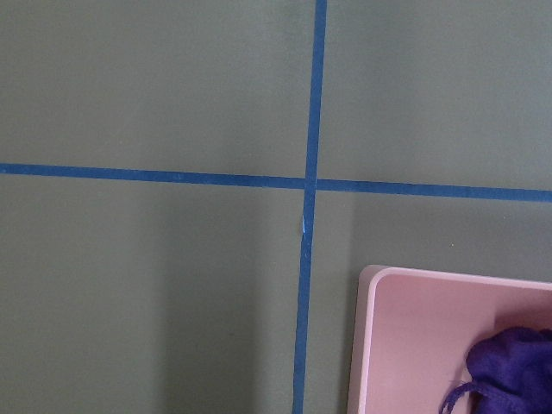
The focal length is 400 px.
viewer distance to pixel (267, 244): 359 mm.
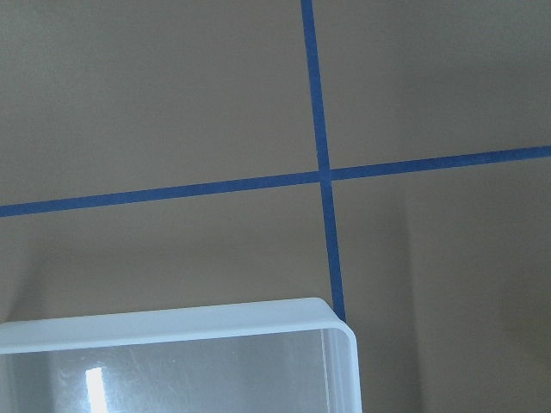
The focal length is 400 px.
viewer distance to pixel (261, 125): 356 mm.
